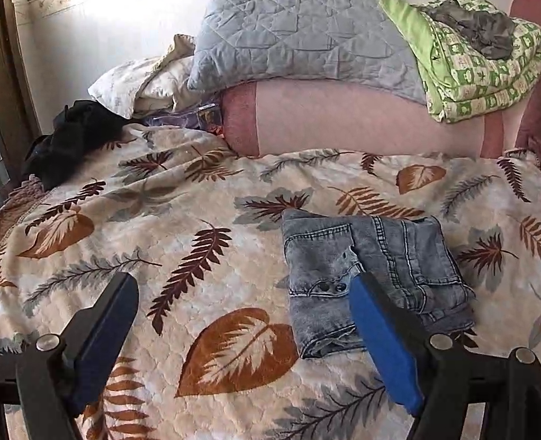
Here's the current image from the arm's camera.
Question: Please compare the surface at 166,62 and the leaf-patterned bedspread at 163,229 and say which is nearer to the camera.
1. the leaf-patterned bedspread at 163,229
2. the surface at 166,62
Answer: 1

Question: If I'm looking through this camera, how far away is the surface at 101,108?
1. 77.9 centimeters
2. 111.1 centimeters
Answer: 1

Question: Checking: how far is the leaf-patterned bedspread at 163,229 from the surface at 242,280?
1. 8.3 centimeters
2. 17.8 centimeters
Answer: 2

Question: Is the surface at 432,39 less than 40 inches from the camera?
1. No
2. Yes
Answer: 2

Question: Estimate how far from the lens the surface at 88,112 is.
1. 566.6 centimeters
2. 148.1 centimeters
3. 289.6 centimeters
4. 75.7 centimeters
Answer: 4

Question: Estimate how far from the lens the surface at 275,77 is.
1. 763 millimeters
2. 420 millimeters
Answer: 1

